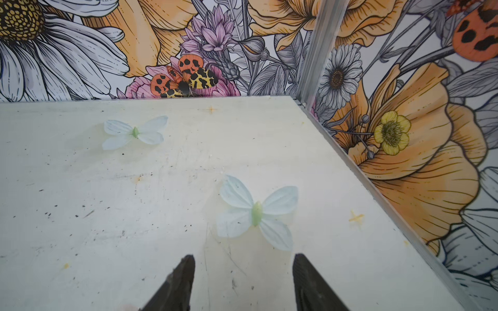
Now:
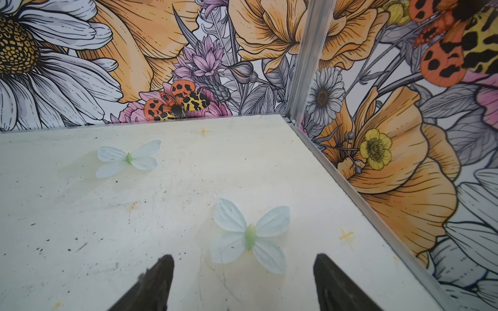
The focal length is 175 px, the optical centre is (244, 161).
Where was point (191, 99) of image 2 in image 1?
[198, 76]
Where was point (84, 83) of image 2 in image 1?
[90, 54]
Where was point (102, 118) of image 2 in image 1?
[108, 93]
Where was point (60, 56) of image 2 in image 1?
[65, 23]
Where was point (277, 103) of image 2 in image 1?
[288, 85]
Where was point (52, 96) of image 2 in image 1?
[58, 66]
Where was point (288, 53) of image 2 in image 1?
[303, 28]
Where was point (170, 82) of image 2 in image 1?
[177, 57]
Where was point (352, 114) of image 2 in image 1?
[368, 96]
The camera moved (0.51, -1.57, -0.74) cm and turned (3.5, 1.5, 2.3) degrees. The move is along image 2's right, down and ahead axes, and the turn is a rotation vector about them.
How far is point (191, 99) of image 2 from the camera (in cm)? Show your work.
Same point in image 1: (198, 76)
Lens distortion: small
With the camera's turn undone = (198, 76) rotated by (-3.5, -1.5, -2.3) degrees = (191, 90)
Parallax in y = 90 - 99 = -9 px, too small to triangulate
Depth by eye: about 42.5 cm
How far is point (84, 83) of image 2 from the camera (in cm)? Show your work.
Same point in image 1: (90, 54)
Lens distortion: small, but non-square pixels can throw off triangulation
Depth by eye: about 35.0 cm
